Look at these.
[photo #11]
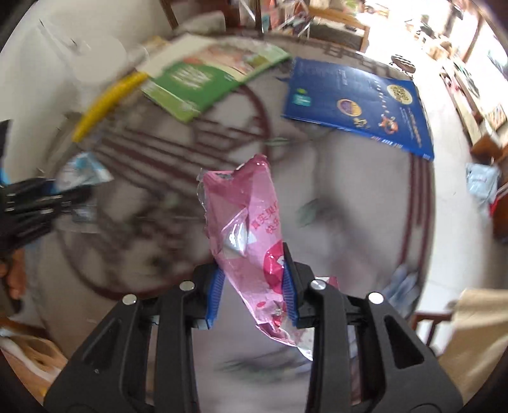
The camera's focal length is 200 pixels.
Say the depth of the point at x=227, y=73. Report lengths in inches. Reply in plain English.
Looks like 11.4in.
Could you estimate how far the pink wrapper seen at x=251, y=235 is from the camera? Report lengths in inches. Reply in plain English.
Maybe 3.7in.
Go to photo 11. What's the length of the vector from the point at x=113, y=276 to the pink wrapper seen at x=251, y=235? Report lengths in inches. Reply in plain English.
Just about 8.7in.
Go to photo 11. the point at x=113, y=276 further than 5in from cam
yes
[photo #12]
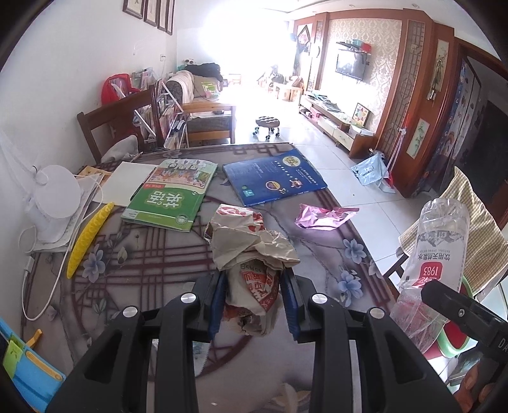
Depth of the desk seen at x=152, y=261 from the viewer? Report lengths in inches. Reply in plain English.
About 13.2in from the camera.
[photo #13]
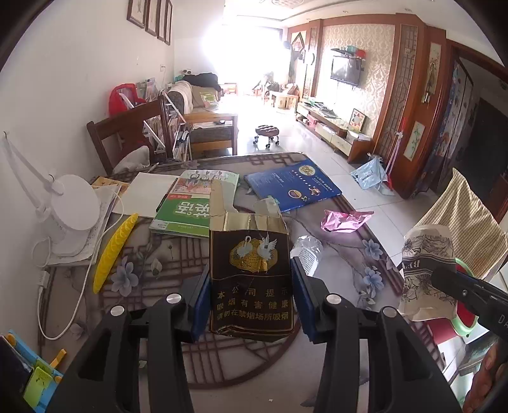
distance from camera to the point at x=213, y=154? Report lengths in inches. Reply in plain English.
Close to 84.1in.
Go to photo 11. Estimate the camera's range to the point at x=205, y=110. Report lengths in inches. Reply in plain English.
The point at x=205, y=110 sits about 10.7in away.
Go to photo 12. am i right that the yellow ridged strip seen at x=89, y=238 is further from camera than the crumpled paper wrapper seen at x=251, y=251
yes
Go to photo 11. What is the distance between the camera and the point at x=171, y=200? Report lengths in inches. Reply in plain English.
Its depth is about 8.7in.
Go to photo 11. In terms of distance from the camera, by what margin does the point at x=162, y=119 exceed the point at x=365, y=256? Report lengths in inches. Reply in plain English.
By about 3.9in.
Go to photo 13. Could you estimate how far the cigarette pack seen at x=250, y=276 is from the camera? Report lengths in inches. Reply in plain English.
3.8in.
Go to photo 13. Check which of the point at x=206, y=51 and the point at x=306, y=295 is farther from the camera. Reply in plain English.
The point at x=206, y=51 is the farther one.
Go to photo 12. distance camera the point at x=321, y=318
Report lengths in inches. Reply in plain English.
Its depth is about 2.6in.
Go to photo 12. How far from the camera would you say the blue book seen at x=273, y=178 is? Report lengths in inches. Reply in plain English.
About 20.7in.
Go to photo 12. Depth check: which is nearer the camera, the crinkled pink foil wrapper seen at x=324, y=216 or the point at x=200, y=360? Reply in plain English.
It's the point at x=200, y=360.
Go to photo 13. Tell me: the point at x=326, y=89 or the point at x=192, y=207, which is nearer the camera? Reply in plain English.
The point at x=192, y=207 is the nearer one.
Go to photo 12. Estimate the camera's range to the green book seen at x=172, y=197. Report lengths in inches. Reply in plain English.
About 17.3in.
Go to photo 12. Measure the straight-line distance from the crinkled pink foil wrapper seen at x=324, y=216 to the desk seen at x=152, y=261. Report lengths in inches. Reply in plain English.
Estimated: 14.2in.
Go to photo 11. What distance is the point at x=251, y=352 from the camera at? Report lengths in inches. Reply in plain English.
It's 6.0in away.
